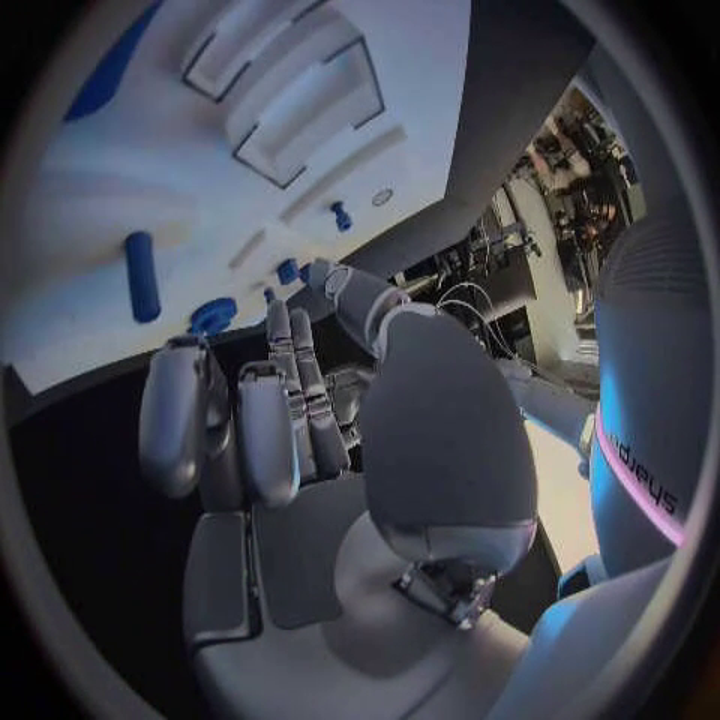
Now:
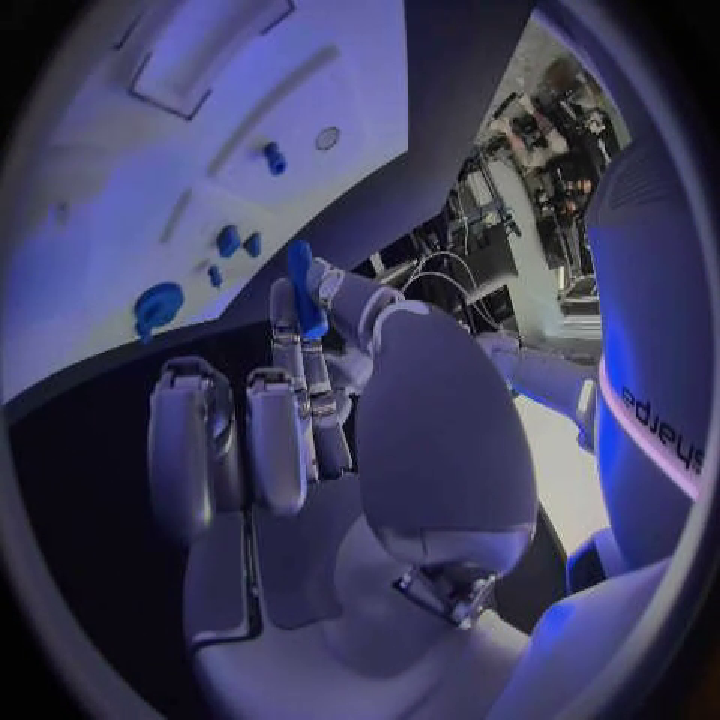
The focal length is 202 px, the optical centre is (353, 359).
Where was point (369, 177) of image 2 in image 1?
[408, 219]
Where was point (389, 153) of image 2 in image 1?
[427, 201]
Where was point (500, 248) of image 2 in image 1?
[520, 269]
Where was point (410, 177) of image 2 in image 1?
[441, 216]
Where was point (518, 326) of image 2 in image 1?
[534, 346]
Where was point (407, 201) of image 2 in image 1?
[436, 233]
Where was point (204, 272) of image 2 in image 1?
[260, 291]
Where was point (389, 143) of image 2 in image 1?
[428, 194]
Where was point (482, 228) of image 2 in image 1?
[503, 249]
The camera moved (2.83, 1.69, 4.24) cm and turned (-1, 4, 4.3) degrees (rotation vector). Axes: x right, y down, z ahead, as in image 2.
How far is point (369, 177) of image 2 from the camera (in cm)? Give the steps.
In image 1: (408, 219)
Lens distortion: too large to triangulate
Depth by eye ~ 22.9 cm
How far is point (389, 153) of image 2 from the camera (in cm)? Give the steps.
In image 1: (427, 201)
Lens distortion: too large to triangulate
Depth by eye ~ 19.6 cm
